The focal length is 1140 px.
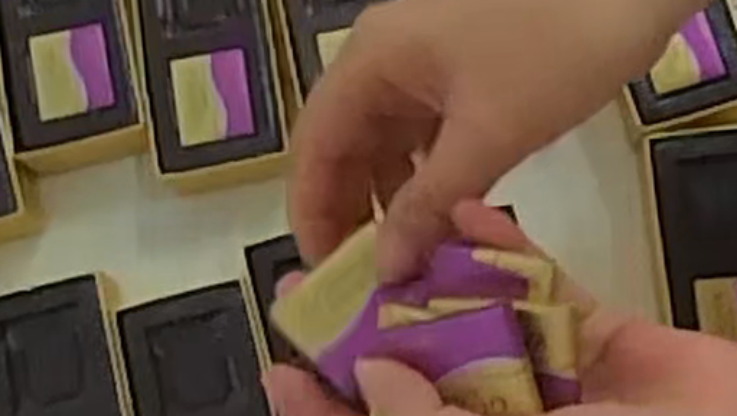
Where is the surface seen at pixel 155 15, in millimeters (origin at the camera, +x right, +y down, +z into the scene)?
(-91, -83, 500)

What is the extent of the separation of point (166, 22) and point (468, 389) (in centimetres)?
27.6

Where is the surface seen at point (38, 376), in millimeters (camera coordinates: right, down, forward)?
(-131, 67, 468)

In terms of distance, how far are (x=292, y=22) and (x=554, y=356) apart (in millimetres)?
256

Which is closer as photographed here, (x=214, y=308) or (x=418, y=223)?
(x=418, y=223)

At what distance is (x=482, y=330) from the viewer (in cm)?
27.9

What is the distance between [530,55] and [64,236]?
284 millimetres

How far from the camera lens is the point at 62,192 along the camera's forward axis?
1.686ft

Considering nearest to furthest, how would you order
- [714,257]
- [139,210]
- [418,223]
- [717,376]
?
[717,376] → [418,223] → [714,257] → [139,210]

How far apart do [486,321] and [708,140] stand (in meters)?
0.22

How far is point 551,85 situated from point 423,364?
3.07 inches

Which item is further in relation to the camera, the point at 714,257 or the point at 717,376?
the point at 714,257

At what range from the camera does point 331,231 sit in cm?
32.8

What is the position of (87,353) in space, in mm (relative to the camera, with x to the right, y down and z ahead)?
(-113, 59, 472)

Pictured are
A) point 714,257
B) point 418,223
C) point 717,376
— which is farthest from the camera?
point 714,257

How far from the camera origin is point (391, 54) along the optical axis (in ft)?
0.99

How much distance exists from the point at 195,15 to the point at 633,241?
22.1 cm

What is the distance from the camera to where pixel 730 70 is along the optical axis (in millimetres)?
470

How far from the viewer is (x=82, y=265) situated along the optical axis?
501 mm

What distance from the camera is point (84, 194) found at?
20.25 inches

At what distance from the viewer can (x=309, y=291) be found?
31.9cm

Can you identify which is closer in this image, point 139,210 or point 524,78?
point 524,78

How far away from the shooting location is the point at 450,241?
0.29 m
